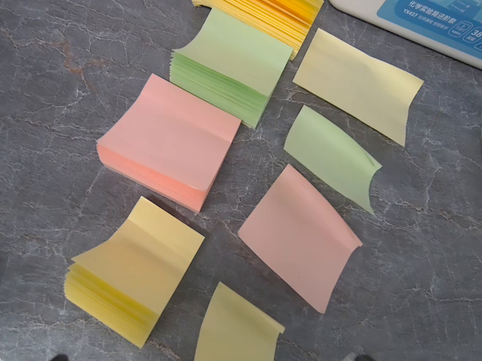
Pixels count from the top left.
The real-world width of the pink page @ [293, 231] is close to 7.6 centimeters.
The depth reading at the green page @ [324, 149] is 22.8 centimeters.
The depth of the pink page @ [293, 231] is 20.7 centimeters.
